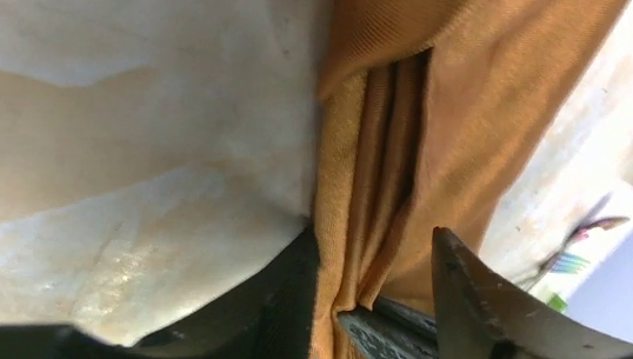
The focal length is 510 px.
The range from the camera to the point at column 57, row 205 is 9.3 cm.
The range from the camera to the point at column 104, row 151 is 9.1 cm.
From the lens, the point at column 402, row 47 is about 10.2 cm away.
The 3D distance between the point at column 47, row 277 and the point at column 153, row 148 comes to 3.3 cm.
